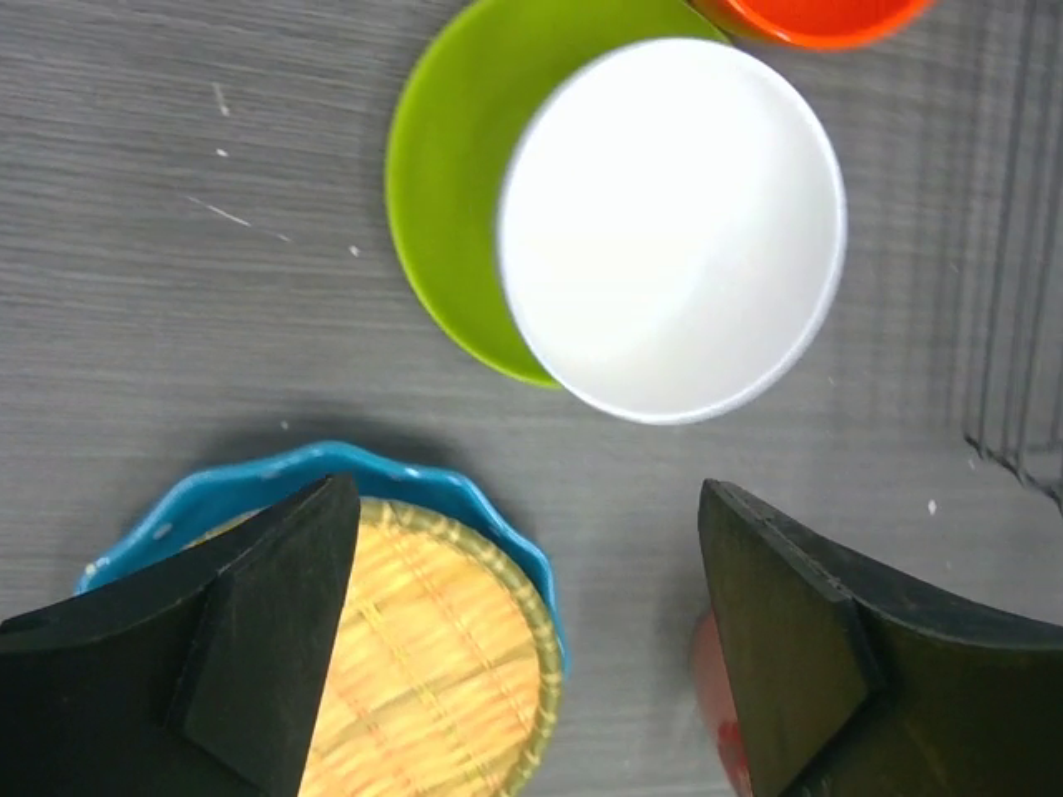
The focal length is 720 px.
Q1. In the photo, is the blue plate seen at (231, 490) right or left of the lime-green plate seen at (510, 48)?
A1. left

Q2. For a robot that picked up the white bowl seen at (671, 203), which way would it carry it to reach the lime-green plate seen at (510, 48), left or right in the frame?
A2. left

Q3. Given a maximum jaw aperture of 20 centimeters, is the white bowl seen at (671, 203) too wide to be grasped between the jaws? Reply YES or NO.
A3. NO

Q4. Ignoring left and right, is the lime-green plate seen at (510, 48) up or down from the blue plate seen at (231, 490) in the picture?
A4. up

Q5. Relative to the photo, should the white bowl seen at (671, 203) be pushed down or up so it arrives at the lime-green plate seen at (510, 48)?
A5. up

